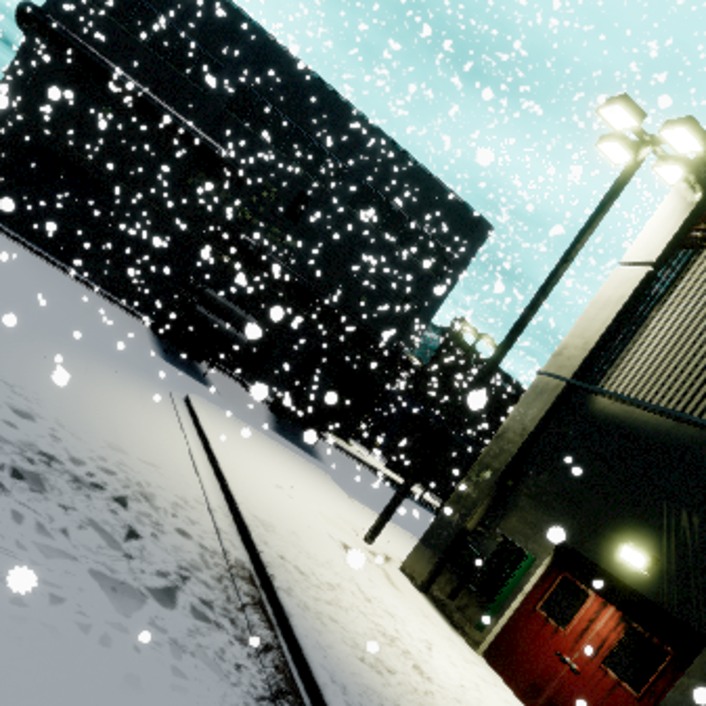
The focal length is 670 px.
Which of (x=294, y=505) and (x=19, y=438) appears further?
(x=294, y=505)

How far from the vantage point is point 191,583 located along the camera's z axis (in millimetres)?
6920

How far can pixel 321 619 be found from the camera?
7655 mm

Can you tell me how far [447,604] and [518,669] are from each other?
214cm

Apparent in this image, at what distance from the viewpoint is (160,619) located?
5.70m

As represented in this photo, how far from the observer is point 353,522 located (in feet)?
50.7

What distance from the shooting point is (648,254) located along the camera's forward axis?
13616mm

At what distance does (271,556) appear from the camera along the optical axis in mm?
8659

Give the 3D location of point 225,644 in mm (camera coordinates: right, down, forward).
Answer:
(-1243, 2824, 6055)

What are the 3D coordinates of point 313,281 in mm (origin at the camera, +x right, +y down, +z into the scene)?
(-2439, -3719, 38216)

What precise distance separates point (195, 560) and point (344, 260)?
105ft

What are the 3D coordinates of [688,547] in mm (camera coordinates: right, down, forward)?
(4486, 2707, 9420)

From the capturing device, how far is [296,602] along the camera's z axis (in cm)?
754

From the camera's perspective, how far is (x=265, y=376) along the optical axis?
3837 cm

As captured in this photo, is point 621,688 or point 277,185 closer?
point 621,688

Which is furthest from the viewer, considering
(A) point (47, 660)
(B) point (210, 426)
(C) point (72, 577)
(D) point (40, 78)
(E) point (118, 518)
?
(D) point (40, 78)

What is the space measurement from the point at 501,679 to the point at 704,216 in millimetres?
8946

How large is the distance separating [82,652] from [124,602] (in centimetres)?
113

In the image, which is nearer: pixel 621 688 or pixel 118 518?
pixel 118 518

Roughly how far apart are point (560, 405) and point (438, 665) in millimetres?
5919

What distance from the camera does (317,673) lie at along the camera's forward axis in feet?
19.8

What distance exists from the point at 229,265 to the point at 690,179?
26009mm

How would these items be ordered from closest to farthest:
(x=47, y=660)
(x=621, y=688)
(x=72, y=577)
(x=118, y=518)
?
(x=47, y=660) < (x=72, y=577) < (x=118, y=518) < (x=621, y=688)
